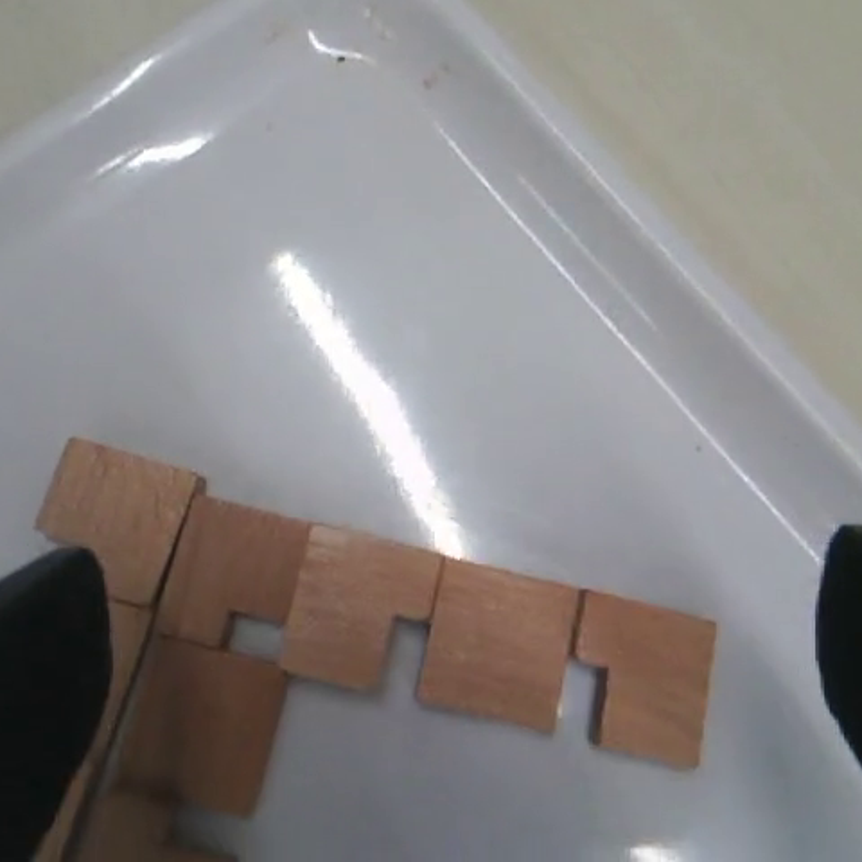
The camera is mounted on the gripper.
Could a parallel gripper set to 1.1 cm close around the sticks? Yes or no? no
